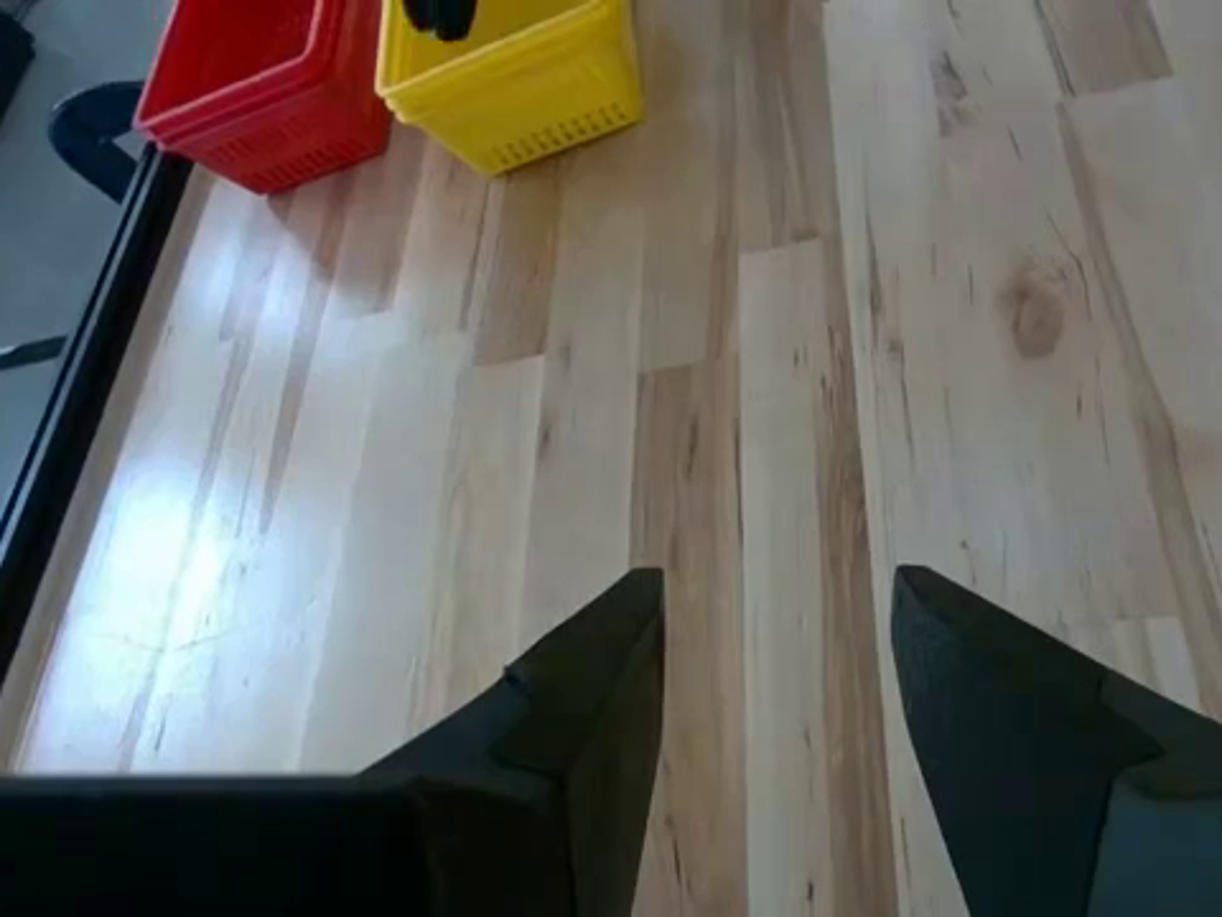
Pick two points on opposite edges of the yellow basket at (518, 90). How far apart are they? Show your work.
Real size: about 11.9 cm
Edge pixels: (378, 87), (637, 87)
Apparent size = 637 - 378 = 259 px
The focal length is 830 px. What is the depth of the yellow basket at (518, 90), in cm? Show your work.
Distance from the camera = focal length * real size / apparent size = 830 * 11.9 / 259 = 38.1 cm
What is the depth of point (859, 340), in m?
0.318
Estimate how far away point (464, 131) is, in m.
0.394
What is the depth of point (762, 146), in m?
0.378
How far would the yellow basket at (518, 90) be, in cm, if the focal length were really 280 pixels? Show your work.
Distance from the camera = focal length * real size / apparent size = 280 * 11.9 / 259 = 12.9 cm
